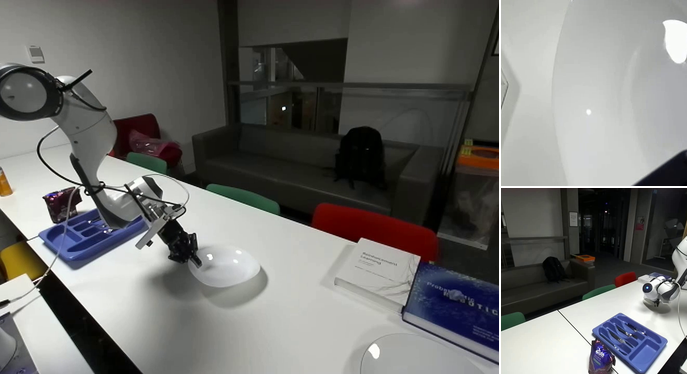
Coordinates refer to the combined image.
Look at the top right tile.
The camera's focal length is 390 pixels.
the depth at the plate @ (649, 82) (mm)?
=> ~256 millimeters
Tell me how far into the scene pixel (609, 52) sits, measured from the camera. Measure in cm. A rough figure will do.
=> ~28 centimeters
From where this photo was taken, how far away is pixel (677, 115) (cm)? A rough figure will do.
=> ~23 centimeters
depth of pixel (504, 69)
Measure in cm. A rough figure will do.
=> ~53 centimeters
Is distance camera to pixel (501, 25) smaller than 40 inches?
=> yes
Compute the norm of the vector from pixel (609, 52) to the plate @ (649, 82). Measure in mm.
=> ~40 millimeters
